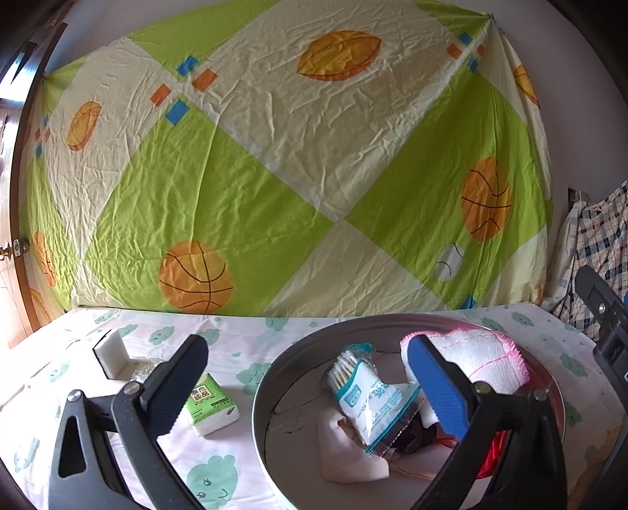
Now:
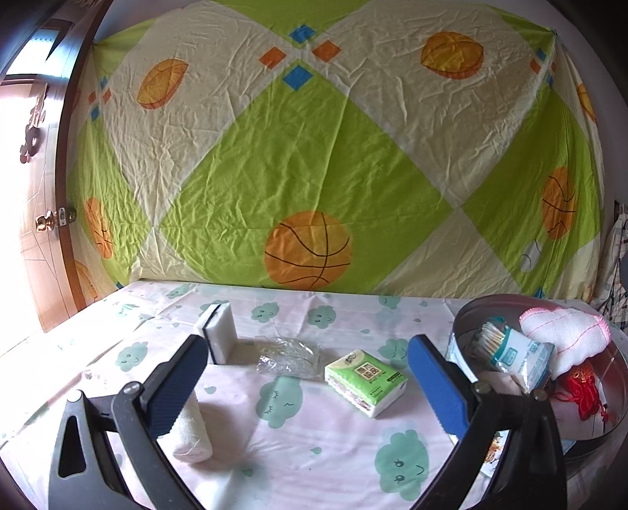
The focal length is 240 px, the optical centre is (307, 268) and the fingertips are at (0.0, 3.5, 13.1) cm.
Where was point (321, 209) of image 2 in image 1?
[197, 238]
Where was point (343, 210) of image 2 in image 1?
[215, 237]
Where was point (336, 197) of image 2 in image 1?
[208, 226]
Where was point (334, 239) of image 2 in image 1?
[212, 265]
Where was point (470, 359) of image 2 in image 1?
[324, 390]
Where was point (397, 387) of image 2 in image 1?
[221, 412]
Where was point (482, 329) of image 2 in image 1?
[338, 359]
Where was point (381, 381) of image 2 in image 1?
[205, 404]
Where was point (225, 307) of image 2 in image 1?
[113, 332]
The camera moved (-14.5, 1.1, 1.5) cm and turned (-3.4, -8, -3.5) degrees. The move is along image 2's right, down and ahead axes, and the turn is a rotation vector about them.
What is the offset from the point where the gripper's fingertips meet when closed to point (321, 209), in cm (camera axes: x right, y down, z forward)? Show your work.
In image 1: (197, 238)
Lens distortion: too large to triangulate
Depth ≈ 36.2 cm
Right of the camera ≈ 2.3 cm
Down from the camera ≈ -9.1 cm
Offset = (right, down, depth) − fingertips = (2.3, -9.1, 36.2) − (0.0, 3.5, 13.1) = (2.3, -12.6, 23.1) cm
Between the fingers? no
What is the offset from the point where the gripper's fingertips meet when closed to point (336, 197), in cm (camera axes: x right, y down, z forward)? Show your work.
In image 1: (208, 226)
Lens distortion: too large to triangulate
Depth ≈ 35.2 cm
Right of the camera ≈ 4.5 cm
Down from the camera ≈ -10.7 cm
Offset = (right, down, depth) − fingertips = (4.5, -10.7, 35.2) − (0.0, 3.5, 13.1) = (4.5, -14.2, 22.1) cm
Between the fingers? no
